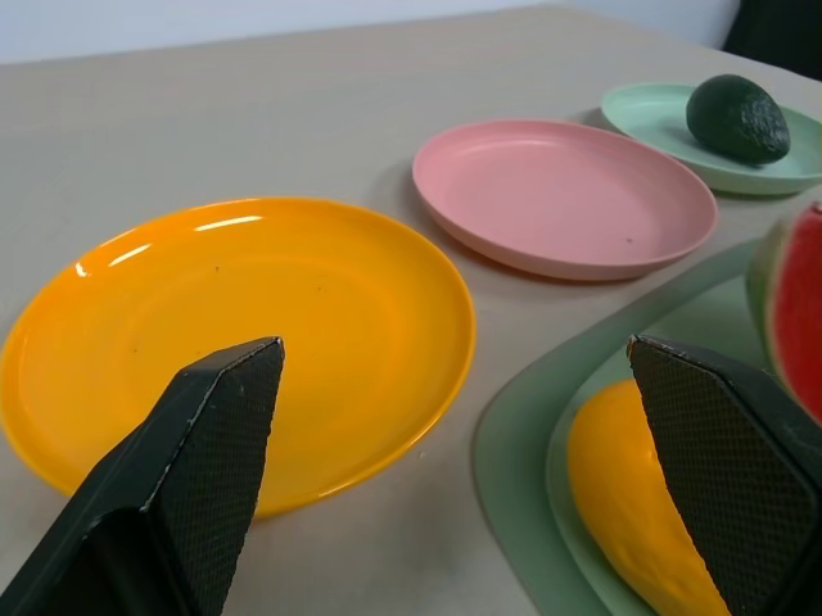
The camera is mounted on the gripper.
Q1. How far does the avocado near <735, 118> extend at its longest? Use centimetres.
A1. 8.3 centimetres

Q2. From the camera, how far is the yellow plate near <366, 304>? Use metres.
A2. 0.252 metres

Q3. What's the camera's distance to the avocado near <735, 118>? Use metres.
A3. 0.383 metres

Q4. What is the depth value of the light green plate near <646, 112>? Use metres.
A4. 0.463 metres

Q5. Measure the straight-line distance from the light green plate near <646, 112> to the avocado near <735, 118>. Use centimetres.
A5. 9.3 centimetres

